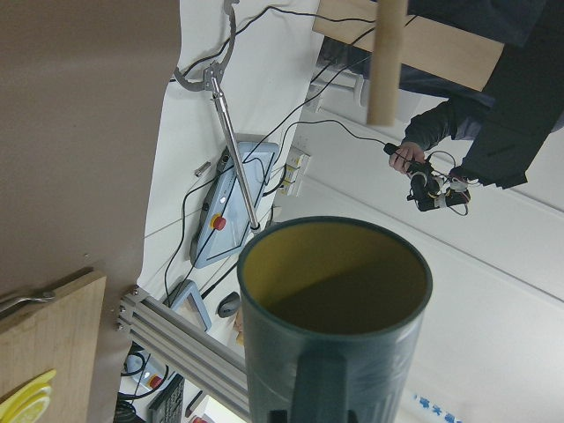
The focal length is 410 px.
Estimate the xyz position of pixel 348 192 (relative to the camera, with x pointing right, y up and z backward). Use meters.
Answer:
(0.404, 0.131, -2.510)

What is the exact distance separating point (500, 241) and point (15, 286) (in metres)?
2.303

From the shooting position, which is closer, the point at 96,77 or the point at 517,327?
the point at 96,77

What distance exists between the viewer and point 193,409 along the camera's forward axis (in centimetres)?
153.7

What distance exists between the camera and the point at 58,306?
41.7cm

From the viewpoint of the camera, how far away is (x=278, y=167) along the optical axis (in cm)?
115.4

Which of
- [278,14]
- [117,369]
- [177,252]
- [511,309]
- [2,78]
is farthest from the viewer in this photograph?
[511,309]

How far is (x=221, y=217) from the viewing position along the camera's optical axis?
85.8 centimetres

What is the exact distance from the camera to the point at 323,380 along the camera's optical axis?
0.131 m

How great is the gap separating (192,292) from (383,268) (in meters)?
0.809

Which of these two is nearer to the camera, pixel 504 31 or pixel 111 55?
pixel 111 55

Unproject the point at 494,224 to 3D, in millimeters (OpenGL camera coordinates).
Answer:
(1131, -55, -2183)

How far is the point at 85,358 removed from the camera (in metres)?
0.506

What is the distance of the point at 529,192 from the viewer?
2066 millimetres

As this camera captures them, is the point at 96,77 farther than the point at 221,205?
No

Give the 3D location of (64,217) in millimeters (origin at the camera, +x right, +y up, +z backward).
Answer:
(-208, -3, -392)

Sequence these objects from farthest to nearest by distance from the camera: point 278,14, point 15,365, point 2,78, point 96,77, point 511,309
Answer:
point 511,309, point 278,14, point 15,365, point 96,77, point 2,78

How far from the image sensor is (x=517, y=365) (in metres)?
2.315

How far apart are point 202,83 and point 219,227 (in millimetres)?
324

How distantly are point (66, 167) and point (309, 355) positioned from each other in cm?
31.6

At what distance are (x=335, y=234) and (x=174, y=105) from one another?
497 millimetres

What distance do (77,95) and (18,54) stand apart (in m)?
0.061

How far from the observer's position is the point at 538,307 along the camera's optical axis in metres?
2.193
